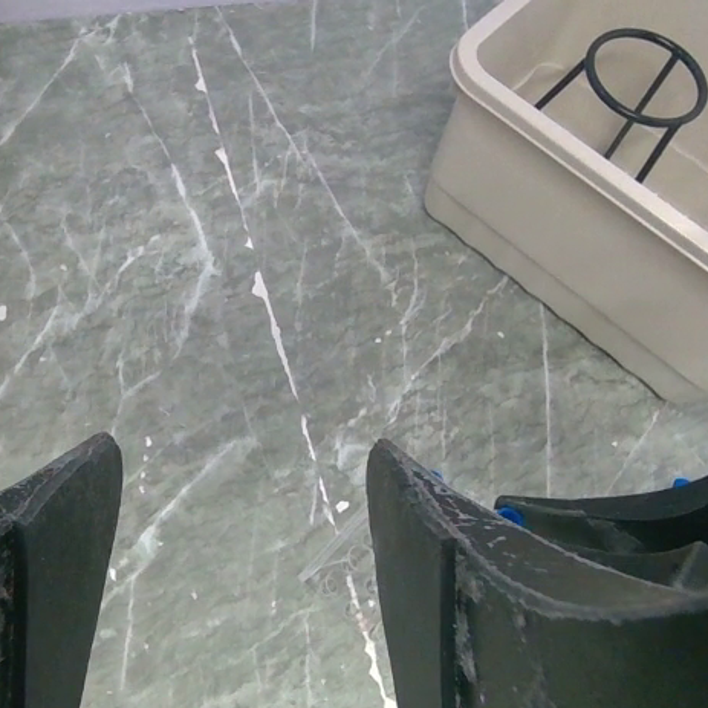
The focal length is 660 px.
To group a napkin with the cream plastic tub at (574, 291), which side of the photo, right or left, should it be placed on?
Right.
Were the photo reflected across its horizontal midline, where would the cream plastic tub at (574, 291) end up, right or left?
Right.
